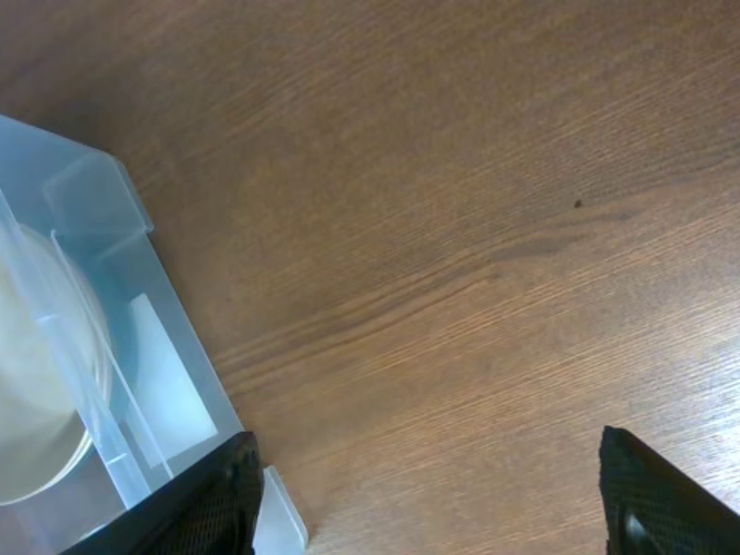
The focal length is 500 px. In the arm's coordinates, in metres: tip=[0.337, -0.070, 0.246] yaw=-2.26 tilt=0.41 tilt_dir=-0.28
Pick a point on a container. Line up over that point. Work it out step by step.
Container: at (48, 187)
Where the gripper would land: (485, 308)
Error right in the picture ~ -0.260 m
Error up in the picture ~ 0.078 m
Picture right, in the arm's axes = (cos(yaw), sin(yaw)) = (cos(-2.26), sin(-2.26)) = (-0.636, -0.772)
Picture up, in the arm's axes = (-sin(yaw), cos(yaw)) = (0.772, -0.636)
Move = error right * picture right + error up * picture up = -0.260 * (-0.636, -0.772) + 0.078 * (0.772, -0.636) = (0.226, 0.151) m
Target = tip + move = (0.337, -0.070) + (0.226, 0.151) = (0.563, 0.081) m
Length of the move = sqrt(0.226**2 + 0.151**2) = 0.272 m
Lined up before the move (within 0.02 m)? 0.272 >= 0.02, so no
